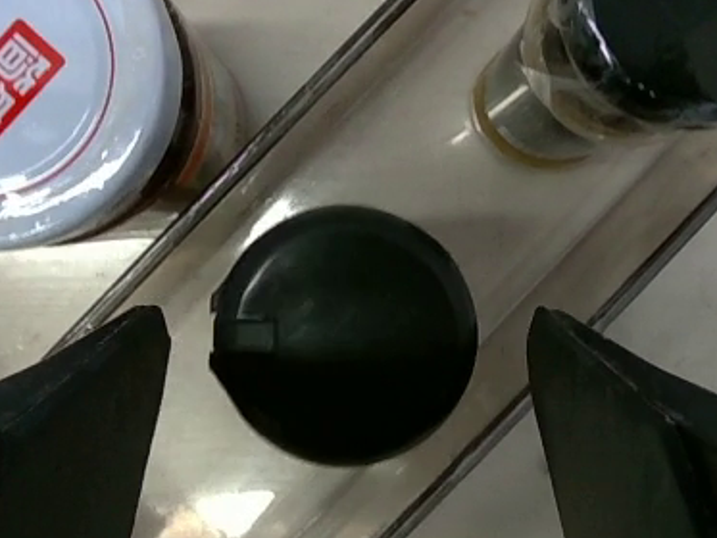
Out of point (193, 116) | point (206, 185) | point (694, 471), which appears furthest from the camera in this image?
point (206, 185)

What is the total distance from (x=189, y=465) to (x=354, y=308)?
0.428 ft

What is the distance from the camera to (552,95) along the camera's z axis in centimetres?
13.9

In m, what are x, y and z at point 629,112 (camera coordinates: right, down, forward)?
(0.043, -0.025, 0.119)

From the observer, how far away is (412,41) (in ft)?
0.711

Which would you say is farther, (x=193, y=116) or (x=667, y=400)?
(x=193, y=116)

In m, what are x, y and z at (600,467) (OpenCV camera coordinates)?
(0.034, 0.028, 0.108)

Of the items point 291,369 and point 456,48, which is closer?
point 291,369

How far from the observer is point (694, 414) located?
92 mm

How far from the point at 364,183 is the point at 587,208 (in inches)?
2.59

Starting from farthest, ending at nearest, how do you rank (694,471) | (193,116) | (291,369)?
(193,116) → (291,369) → (694,471)

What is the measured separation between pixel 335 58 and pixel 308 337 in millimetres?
71

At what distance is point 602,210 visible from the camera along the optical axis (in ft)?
0.729

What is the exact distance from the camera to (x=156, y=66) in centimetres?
12.2

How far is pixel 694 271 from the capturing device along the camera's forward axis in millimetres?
223

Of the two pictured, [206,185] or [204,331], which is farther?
[204,331]

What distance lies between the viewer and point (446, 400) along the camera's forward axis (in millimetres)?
117

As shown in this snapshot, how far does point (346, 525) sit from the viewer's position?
0.742ft

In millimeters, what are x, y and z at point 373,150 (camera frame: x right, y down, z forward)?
(4, -34, 219)

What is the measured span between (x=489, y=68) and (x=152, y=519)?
0.160 m

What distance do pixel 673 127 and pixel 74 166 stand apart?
9.7cm

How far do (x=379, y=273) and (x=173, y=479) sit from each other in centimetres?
13.8

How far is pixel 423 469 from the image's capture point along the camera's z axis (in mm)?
225
